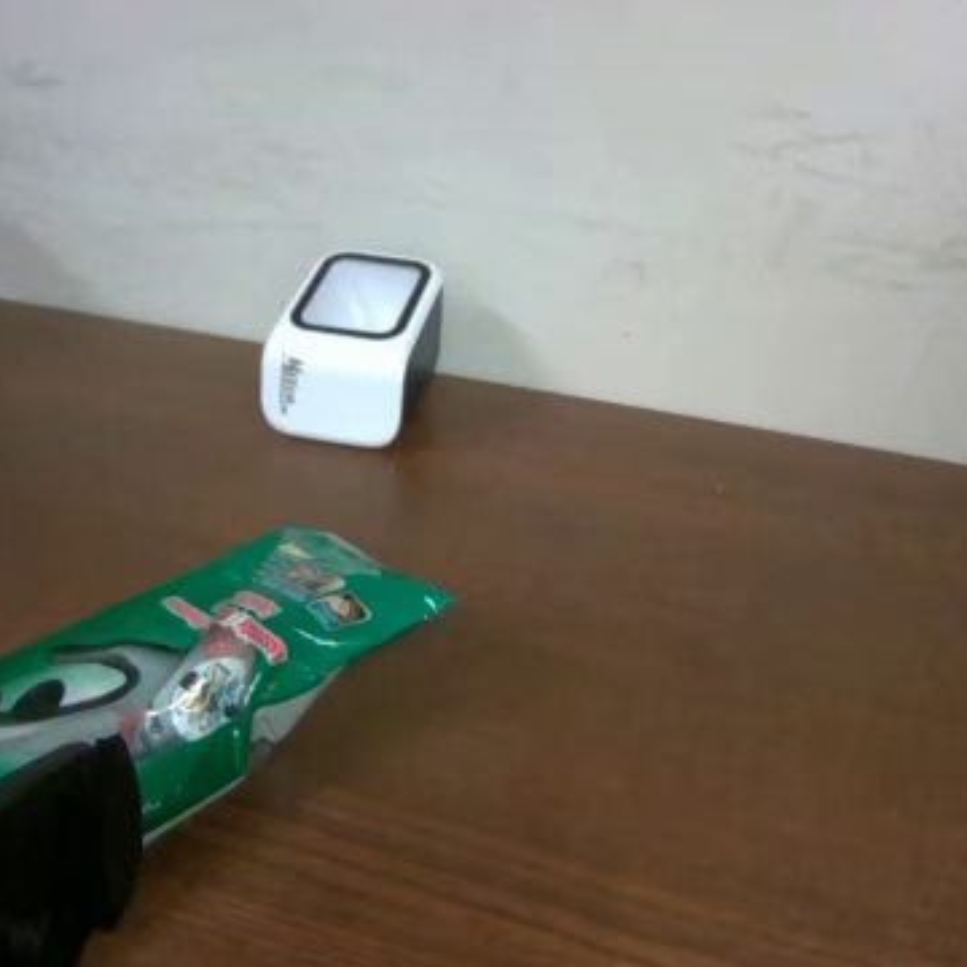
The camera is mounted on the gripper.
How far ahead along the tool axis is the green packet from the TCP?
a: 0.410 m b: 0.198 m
b: 0.198 m
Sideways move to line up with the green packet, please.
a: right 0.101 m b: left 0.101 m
b: left 0.101 m
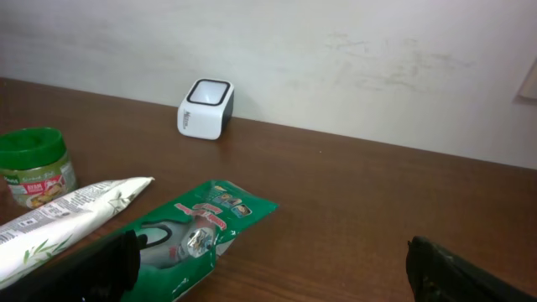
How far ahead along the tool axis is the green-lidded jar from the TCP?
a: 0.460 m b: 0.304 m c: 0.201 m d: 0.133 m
c: 0.201 m
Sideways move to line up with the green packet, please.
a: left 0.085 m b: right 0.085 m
a: left 0.085 m
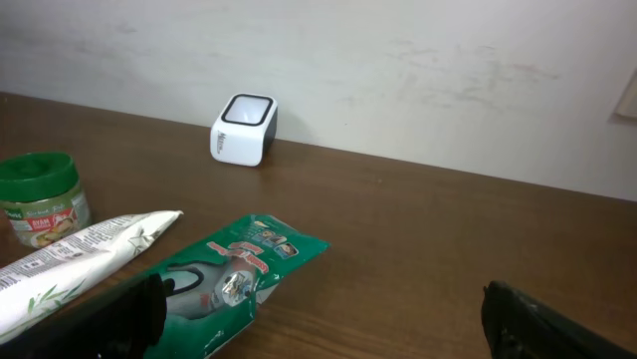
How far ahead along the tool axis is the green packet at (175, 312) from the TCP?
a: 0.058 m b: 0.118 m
b: 0.118 m
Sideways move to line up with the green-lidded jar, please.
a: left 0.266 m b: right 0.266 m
a: left 0.266 m
